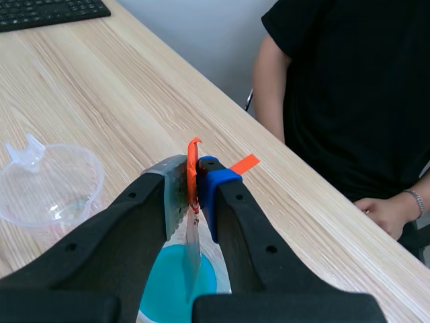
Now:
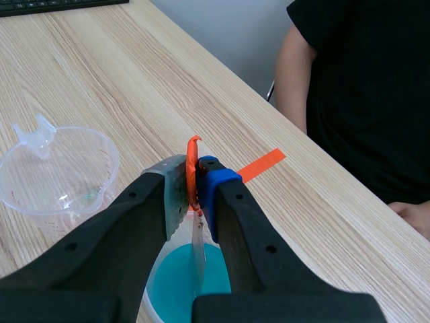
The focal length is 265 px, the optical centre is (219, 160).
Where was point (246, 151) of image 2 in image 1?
[223, 157]
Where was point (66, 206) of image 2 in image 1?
[56, 216]
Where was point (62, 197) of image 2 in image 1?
[52, 207]
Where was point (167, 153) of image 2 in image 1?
[150, 162]
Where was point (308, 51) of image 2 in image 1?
[282, 58]
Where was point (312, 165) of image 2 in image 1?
[283, 168]
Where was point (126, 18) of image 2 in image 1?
[108, 32]
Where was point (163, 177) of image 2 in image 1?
on the gripper
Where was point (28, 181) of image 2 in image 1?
[21, 195]
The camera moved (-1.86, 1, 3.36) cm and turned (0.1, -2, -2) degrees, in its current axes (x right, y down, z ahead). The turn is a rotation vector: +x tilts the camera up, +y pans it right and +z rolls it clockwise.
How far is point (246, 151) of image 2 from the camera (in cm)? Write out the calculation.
In image 1: (223, 157)
Lens distortion: small
Without the rotation = (223, 157) rotated by (-0.1, 2, 2) degrees = (232, 158)
Disparity in x = 232 − 246 = -14 px
Pixels from centre = 232 − 219 = 13 px
Depth = (focal length × move right − pixels from centre × move ahead) / disparity = (265 × (-1.86) − 13 × 3.36) / (-14) = (-492.9 − 43.68) / (-14) = -536.58 / (-14) = 38.3 cm
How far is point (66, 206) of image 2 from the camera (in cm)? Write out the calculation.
In image 1: (56, 216)
Lens distortion: small
Without the rotation = (56, 216) rotated by (-0.1, 2, 2) degrees = (67, 210)
Disparity in y = 210 − 206 = 4 px, too small to triangulate
Estimated depth ≈ 28.7 cm
